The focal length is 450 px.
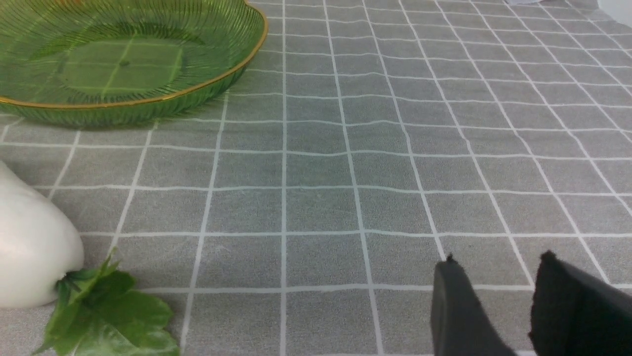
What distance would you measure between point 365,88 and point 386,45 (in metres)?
0.096

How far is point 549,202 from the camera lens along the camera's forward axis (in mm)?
307

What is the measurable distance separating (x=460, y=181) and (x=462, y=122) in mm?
76

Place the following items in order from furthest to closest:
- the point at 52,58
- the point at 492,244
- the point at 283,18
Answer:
the point at 283,18
the point at 52,58
the point at 492,244

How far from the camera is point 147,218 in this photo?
0.893ft

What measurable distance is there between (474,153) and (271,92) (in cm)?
17.7

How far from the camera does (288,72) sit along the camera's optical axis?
0.417 meters

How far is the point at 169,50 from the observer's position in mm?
428

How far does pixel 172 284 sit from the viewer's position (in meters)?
0.240

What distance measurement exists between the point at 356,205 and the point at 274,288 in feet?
0.264

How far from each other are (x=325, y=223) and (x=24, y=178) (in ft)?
0.642

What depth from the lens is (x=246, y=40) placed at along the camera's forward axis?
0.410 meters

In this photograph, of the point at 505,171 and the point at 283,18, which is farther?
the point at 283,18

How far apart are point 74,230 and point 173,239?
5.5cm

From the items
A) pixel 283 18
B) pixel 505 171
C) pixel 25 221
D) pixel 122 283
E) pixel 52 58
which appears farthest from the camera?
pixel 283 18

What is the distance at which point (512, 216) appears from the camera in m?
0.295

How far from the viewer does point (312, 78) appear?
411mm

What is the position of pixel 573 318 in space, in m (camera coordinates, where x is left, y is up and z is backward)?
(-0.054, -0.029, -0.099)

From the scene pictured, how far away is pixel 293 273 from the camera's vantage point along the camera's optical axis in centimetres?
25.1

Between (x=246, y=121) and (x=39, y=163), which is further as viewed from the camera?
(x=246, y=121)

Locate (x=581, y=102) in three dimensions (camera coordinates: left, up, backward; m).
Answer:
(-0.232, 0.076, -0.409)

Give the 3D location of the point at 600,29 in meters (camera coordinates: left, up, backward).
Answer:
(-0.331, 0.188, -0.540)

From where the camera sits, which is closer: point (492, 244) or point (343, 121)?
point (492, 244)
